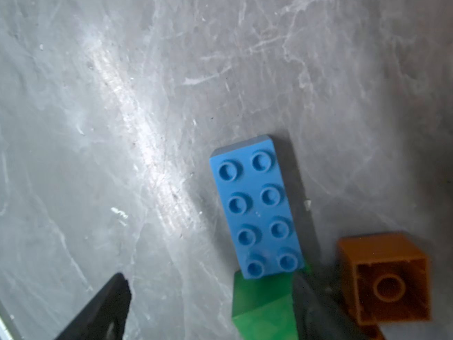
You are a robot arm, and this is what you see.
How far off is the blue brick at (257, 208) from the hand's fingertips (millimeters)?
41 millimeters.
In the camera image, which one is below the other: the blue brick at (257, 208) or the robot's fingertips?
The robot's fingertips.
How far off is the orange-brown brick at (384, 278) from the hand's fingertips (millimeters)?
91 millimeters.
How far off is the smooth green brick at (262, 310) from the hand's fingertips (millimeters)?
38 millimeters.
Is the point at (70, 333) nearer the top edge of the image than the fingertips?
No.
